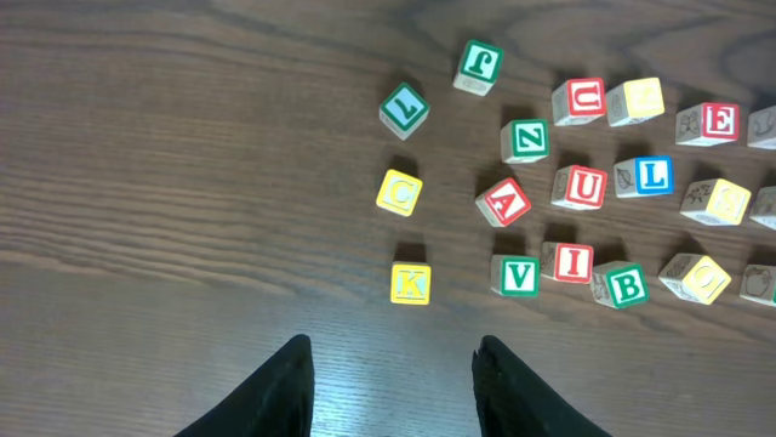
[INFO] the green-faced block located at (x=515, y=277) left or right of hand: Right
[INFO] the yellow-lettered cube located at (x=400, y=189) lateral offset from jaws: 0.8cm to the right
[INFO] the yellow-lettered cube located at (x=400, y=189) approach depth from the fingertips: 21.9cm
